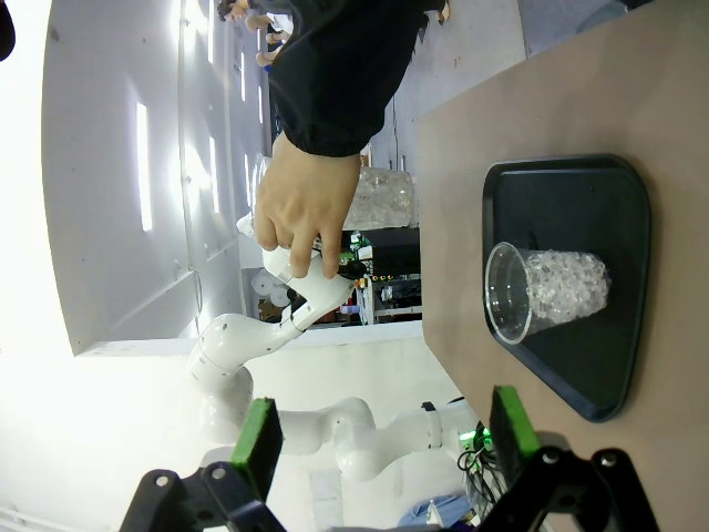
From the lens, pixel [542, 109] is about 435 mm away.
From the lens, pixel [622, 111] is about 296 mm away.
From the lens, pixel [33, 405] is about 1063 mm away.
From the lens, pixel [534, 137] is about 463 mm away.
From the lens, pixel [54, 351] is about 1122 mm away.
